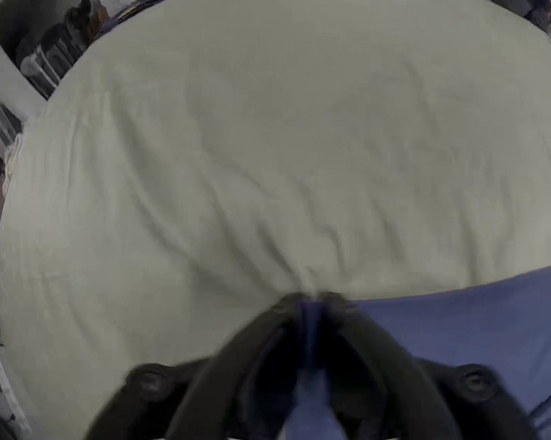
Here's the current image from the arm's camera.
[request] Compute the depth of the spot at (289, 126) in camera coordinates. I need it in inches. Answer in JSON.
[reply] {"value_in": 5.6}
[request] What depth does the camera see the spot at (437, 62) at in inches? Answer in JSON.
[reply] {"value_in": 5.3}
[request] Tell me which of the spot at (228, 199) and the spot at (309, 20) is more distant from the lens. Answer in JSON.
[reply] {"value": "spot at (309, 20)"}
